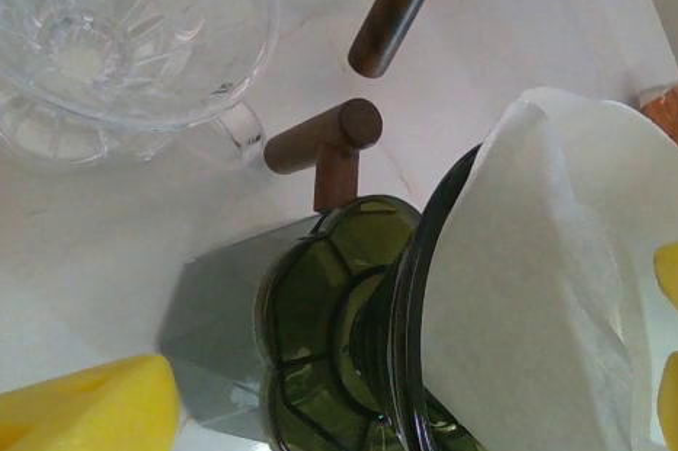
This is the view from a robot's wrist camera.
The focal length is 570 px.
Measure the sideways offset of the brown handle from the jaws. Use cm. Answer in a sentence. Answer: Compared with the fingertips, the brown handle sits off to the side by 0.9 centimeters to the left.
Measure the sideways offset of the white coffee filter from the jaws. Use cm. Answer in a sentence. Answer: Compared with the fingertips, the white coffee filter sits off to the side by 2.8 centimeters to the right.
